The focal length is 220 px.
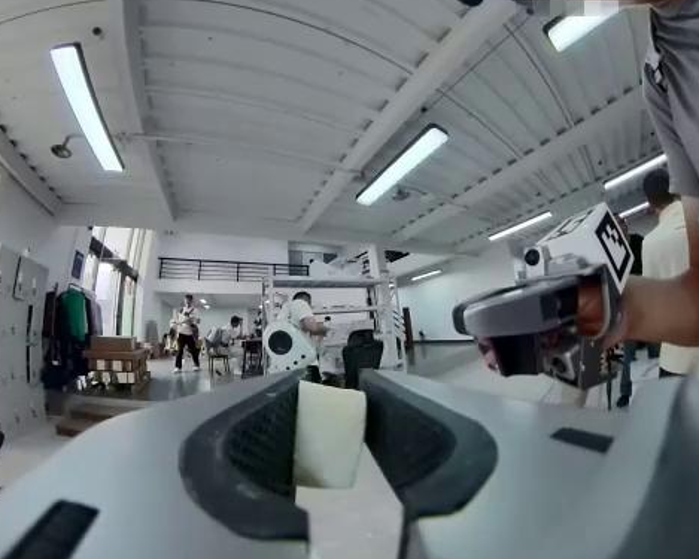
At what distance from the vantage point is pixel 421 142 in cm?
158.5

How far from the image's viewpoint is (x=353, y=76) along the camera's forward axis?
128.0 cm

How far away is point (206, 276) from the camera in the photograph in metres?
5.126

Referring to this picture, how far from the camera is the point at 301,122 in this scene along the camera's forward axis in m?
1.658

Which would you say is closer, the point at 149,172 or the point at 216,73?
the point at 216,73

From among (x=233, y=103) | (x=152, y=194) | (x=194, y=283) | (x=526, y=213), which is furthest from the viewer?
(x=194, y=283)

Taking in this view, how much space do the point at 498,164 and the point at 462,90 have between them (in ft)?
4.654

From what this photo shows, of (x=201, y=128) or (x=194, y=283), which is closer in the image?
(x=201, y=128)

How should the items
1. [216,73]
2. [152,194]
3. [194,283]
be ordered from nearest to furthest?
[216,73] < [152,194] < [194,283]

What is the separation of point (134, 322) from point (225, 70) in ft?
21.796

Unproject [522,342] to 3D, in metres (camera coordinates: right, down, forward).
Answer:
(0.167, 0.062, 0.189)

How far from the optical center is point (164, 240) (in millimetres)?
4762

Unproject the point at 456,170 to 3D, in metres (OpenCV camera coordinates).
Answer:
(1.393, -1.362, 2.562)

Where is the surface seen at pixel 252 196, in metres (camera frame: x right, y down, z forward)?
(-1.255, -1.088, 2.635)

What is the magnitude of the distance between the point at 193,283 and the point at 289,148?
483.5 centimetres

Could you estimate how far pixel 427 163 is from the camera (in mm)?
2390

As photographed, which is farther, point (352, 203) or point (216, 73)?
point (352, 203)

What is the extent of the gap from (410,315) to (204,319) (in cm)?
581.3

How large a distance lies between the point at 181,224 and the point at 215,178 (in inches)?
41.37

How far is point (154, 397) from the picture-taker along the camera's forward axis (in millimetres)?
2294

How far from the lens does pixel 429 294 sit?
5.857 metres

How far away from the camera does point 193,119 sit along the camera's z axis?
1347 mm

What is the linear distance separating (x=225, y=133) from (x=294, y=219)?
1.918 metres
